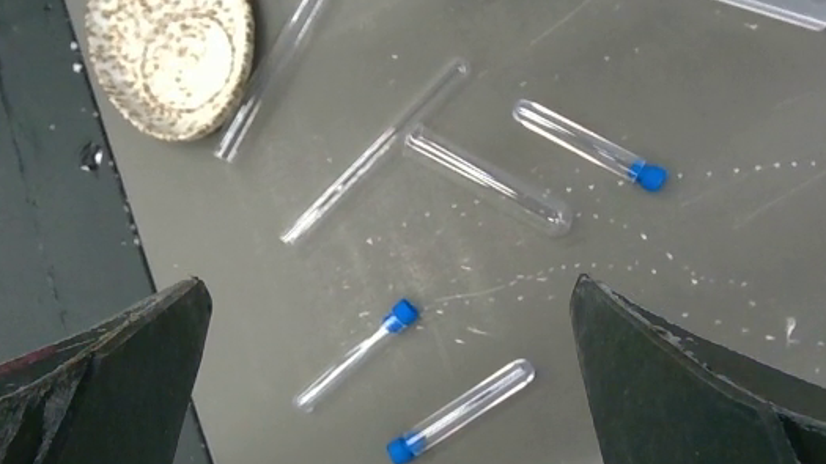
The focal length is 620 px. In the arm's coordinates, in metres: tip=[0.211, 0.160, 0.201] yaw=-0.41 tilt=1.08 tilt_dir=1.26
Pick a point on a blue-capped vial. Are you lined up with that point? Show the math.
Blue-capped vial: at (401, 316)
Where the gripper would land, going straight down: (456, 320)
Offset right in the image ≈ -0.029 m
Offset up in the image ≈ 0.002 m
Image right, in the arm's axes = (cos(yaw), sin(yaw)) = (cos(-0.41), sin(-0.41)) = (0.917, -0.399)
Image up, in the arm's axes = (-sin(yaw), cos(yaw)) = (0.399, 0.917)
Move = offset right × image right + offset up × image up = -0.029 × (0.917, -0.399) + 0.002 × (0.399, 0.917) = (-0.026, 0.013) m
Target = tip + move = (0.211, 0.160) + (-0.026, 0.013) = (0.185, 0.173) m
Distance to move = √((-0.026)² + 0.013²) = 0.029 m
Lined up (within 0.02 m)? 0.029 ≥ 0.02, so no
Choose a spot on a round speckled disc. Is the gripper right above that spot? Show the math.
Round speckled disc: at (169, 3)
Where the gripper would land, going straight down: (456, 320)
Offset right in the image ≈ -0.187 m
Offset up in the image ≈ 0.204 m
Image right, in the arm's axes = (cos(yaw), sin(yaw)) = (cos(-0.41), sin(-0.41)) = (0.917, -0.399)
Image up, in the arm's axes = (-sin(yaw), cos(yaw)) = (0.399, 0.917)
Move = offset right × image right + offset up × image up = -0.187 × (0.917, -0.399) + 0.204 × (0.399, 0.917) = (-0.090, 0.262) m
Target = tip + move = (0.211, 0.160) + (-0.090, 0.262) = (0.121, 0.422) m
Distance to move = √((-0.090)² + 0.262²) = 0.277 m
Lined up (within 0.02 m)? 0.277 ≥ 0.02, so no
